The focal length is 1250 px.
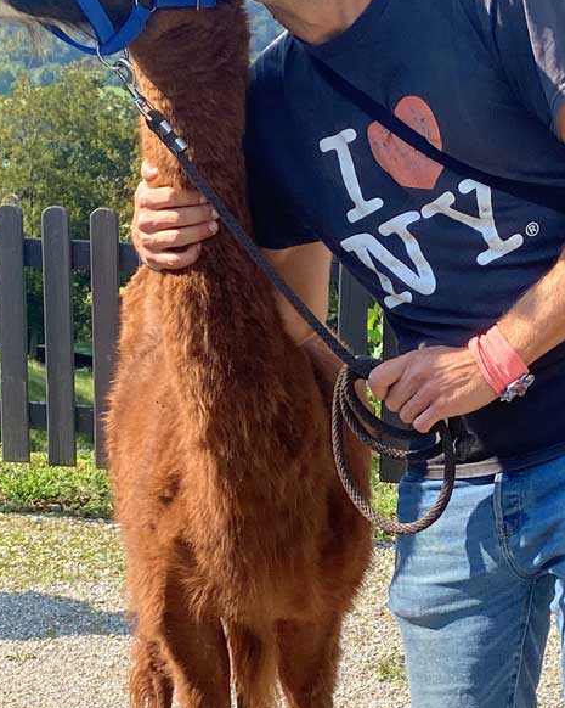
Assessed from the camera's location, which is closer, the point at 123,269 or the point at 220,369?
the point at 220,369

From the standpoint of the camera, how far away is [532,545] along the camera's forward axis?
199 centimetres

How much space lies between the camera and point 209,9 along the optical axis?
2486mm

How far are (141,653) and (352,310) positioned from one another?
371 centimetres

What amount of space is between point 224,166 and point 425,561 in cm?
83

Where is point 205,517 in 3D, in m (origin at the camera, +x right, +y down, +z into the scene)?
(-0.16, 0.34, 2.57)

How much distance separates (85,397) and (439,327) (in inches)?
907

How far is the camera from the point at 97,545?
6400mm

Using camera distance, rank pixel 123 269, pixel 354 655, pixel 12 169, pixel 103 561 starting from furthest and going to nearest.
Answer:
pixel 12 169, pixel 123 269, pixel 103 561, pixel 354 655

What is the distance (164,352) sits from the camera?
8.80ft

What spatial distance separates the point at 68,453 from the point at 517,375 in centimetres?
615

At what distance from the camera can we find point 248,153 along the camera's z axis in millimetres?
2408

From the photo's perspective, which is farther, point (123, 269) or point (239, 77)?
point (123, 269)

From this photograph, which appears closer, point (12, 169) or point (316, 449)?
point (316, 449)

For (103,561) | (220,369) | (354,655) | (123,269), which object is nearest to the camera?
(220,369)

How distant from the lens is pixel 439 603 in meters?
2.12

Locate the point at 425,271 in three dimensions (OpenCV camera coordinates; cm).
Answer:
(24, -13, 205)

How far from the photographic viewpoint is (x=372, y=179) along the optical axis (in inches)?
81.1

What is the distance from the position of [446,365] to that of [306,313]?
1.50ft

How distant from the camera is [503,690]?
210cm

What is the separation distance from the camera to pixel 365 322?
720 cm

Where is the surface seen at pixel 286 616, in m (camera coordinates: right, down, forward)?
(0.01, 0.58, 2.77)

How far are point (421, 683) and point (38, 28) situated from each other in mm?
1514
